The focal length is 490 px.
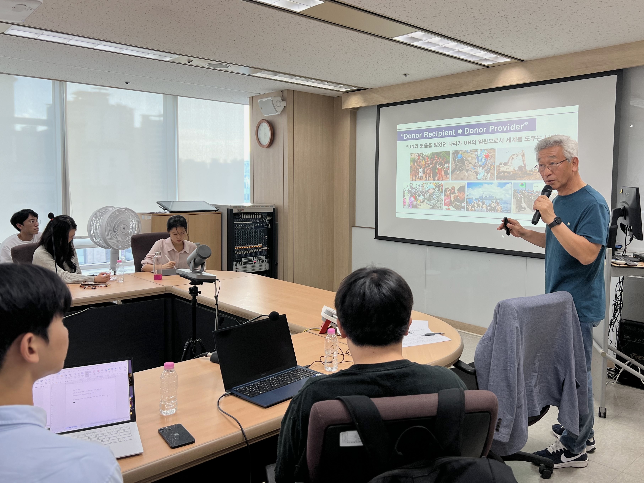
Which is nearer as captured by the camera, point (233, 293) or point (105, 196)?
point (233, 293)

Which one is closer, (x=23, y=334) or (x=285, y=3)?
(x=23, y=334)

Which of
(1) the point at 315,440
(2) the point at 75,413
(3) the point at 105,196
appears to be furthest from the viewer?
(3) the point at 105,196

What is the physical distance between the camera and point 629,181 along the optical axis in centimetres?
411

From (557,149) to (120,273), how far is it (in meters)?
3.54

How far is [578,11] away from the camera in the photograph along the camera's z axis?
3.20 metres

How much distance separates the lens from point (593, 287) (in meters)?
2.45

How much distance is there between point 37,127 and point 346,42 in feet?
13.1

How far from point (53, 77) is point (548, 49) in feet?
16.7

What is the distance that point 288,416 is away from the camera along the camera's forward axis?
1225mm

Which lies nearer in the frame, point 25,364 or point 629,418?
point 25,364

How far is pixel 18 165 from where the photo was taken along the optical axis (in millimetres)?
5668

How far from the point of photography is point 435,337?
8.13 feet

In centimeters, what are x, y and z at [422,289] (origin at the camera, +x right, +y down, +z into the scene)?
(116, 56, 571)

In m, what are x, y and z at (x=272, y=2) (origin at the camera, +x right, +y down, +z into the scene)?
(-0.32, -1.55, 3.19)

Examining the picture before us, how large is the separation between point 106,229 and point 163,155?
242 centimetres

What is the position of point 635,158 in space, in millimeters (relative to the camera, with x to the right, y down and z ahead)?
(2591, -689, 4062)

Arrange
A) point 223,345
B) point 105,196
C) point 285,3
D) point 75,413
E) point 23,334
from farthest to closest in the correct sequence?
point 105,196 → point 285,3 → point 223,345 → point 75,413 → point 23,334

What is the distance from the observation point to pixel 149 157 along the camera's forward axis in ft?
21.6

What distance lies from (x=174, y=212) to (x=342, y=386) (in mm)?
5023

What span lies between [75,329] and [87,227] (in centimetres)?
177

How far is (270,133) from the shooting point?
20.7 ft

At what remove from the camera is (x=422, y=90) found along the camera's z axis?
5387 millimetres
